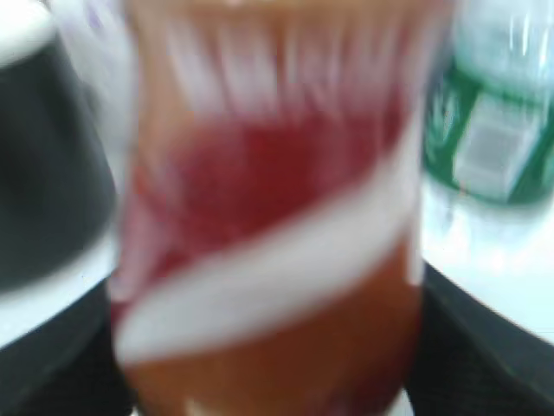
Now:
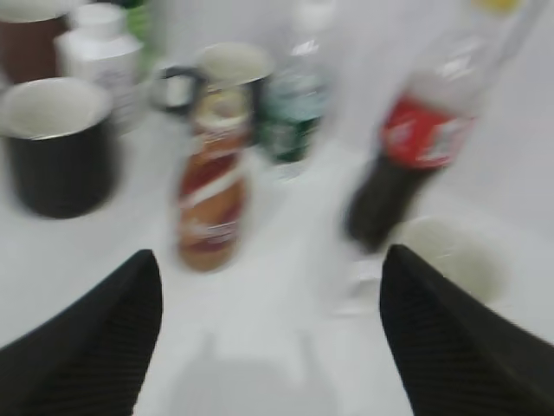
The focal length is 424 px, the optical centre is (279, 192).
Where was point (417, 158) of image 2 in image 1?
out of view
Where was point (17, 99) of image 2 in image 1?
out of view
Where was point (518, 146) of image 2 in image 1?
out of view
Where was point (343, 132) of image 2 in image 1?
out of view
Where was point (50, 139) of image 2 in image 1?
out of view
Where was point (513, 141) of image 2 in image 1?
out of view
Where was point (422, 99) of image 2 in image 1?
out of view
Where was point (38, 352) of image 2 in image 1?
on the gripper
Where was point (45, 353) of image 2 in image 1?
on the gripper
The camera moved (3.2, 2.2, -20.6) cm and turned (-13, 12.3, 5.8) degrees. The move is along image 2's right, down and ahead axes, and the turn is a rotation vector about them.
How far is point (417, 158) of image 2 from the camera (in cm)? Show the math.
Same point in image 1: out of view, so can't triangulate
Depth ≈ 28.3 cm
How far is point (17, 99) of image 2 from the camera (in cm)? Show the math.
Same point in image 1: out of view, so can't triangulate
Depth ≈ 32.3 cm
